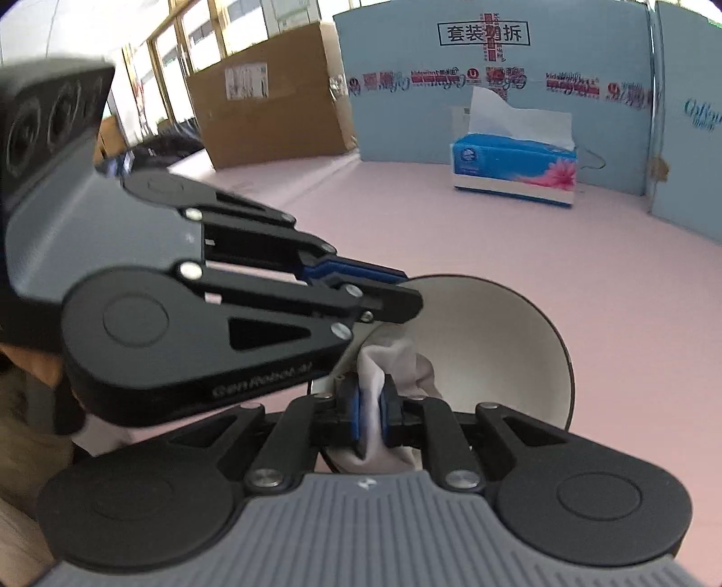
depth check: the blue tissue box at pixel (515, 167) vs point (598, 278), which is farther blue tissue box at pixel (515, 167)
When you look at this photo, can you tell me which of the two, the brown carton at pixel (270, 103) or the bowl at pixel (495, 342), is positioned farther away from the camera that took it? brown carton
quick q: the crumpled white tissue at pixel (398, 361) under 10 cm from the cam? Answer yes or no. no
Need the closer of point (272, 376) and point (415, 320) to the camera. point (272, 376)
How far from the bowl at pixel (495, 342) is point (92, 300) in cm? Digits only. 15.4
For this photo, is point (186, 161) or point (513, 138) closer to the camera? point (513, 138)
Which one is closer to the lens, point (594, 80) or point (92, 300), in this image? point (92, 300)
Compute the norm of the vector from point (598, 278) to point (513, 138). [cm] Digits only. 21.9
